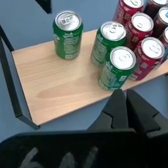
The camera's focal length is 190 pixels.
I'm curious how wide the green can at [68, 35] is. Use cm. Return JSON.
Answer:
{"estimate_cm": 6.0}
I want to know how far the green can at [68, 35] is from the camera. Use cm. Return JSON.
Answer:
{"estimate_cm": 38.4}
